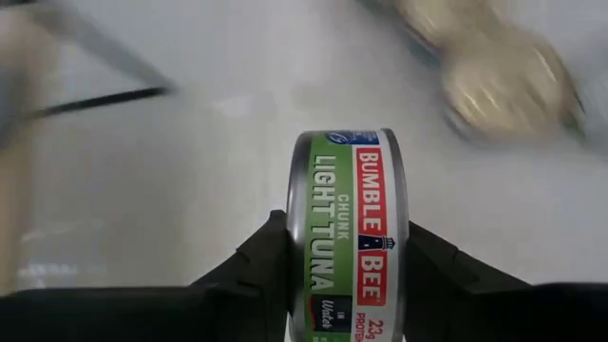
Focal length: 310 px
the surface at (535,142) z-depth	27.5 cm.
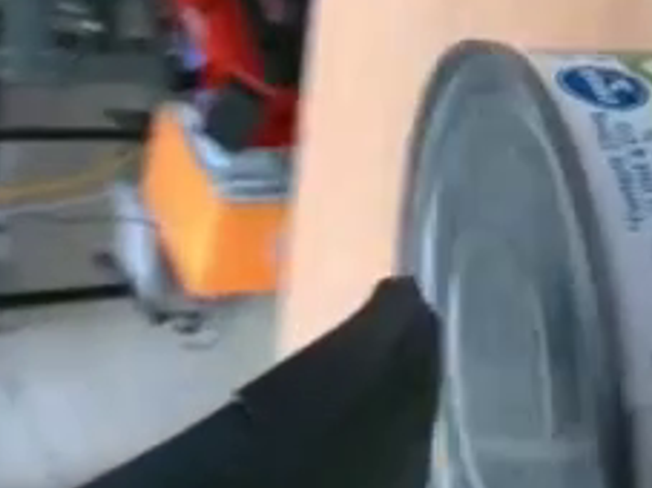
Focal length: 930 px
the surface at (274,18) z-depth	204.3 cm.
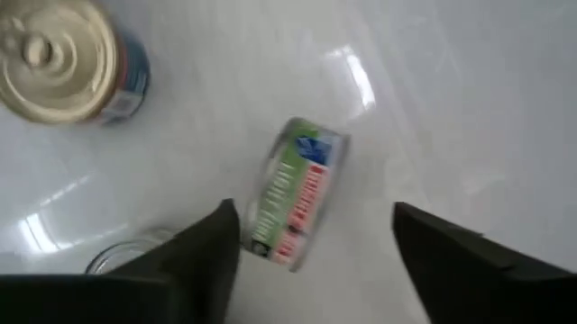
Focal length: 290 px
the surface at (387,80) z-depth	20.9 cm.
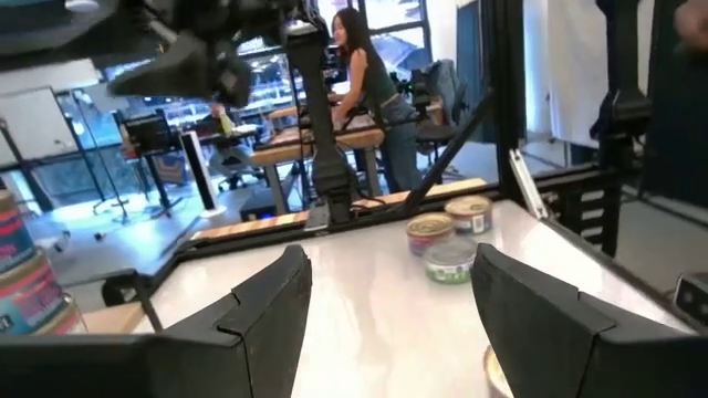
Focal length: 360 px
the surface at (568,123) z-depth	299.0 cm.
